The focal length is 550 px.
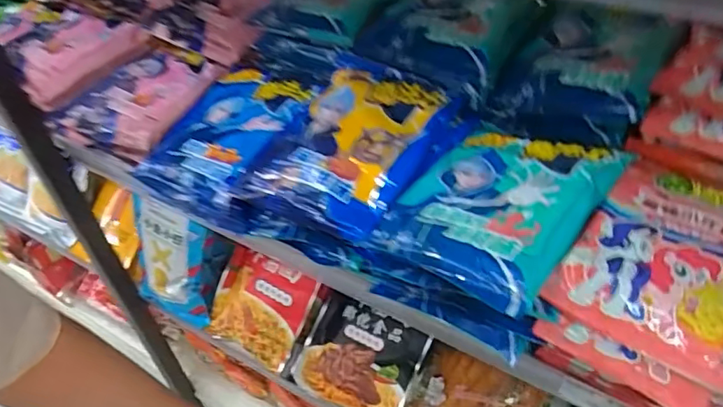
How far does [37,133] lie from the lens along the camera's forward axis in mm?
637

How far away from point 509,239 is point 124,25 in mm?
508

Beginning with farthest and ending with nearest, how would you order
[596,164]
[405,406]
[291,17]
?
[405,406] → [291,17] → [596,164]

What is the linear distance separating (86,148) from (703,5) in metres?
0.61

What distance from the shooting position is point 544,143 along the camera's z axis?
0.40 m

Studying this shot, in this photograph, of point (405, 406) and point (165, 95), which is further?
point (405, 406)

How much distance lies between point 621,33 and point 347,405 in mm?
520

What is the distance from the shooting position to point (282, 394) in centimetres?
88.0

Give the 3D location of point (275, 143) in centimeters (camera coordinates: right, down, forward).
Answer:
(-7.4, -5.2, 47.0)

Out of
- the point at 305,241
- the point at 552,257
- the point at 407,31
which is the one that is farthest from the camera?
the point at 407,31

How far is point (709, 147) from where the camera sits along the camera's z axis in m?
0.37

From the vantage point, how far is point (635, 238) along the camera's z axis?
330 millimetres

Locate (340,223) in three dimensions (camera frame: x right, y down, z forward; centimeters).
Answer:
(-1.5, 1.5, 40.6)

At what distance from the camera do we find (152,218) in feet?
2.44

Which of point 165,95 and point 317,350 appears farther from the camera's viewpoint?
point 317,350

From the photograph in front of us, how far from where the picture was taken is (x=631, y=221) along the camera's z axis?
340 mm

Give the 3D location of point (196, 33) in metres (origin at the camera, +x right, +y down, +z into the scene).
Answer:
(-0.179, -0.184, 0.591)

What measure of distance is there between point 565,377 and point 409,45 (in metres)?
0.30

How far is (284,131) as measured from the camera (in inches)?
18.96

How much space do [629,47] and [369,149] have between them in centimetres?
22.6

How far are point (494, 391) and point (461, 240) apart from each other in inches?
14.79

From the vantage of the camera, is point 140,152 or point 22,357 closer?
point 22,357

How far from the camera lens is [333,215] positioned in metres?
0.41
